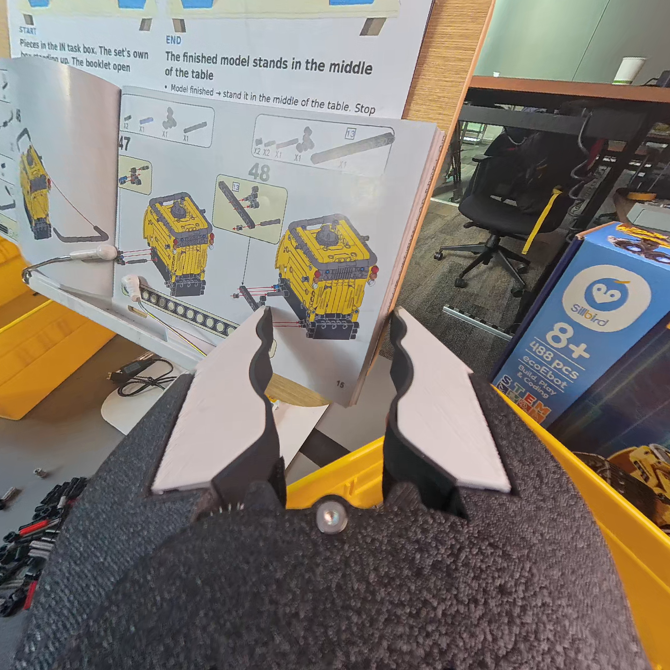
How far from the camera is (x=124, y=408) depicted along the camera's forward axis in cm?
31.6

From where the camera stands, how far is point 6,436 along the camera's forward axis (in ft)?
0.946

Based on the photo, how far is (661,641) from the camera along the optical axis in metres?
0.171

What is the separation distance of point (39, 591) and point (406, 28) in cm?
19.0

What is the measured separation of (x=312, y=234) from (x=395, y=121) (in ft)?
0.181

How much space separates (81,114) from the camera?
0.161m

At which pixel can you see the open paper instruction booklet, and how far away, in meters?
[254, 217], 0.143 meters

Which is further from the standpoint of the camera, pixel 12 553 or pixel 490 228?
pixel 490 228

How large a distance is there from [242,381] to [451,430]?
0.061 m

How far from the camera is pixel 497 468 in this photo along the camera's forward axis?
0.064 meters

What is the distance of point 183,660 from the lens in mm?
37

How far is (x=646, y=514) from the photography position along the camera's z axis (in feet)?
0.665

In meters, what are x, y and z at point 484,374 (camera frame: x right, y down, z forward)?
(0.698, 0.186, 1.309)

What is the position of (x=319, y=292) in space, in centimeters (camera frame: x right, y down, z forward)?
(-0.7, -2.1, 13.6)

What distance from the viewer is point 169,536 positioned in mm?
52

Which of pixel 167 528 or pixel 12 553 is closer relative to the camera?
pixel 167 528

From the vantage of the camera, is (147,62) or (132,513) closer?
(132,513)

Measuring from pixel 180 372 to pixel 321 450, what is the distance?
202 millimetres
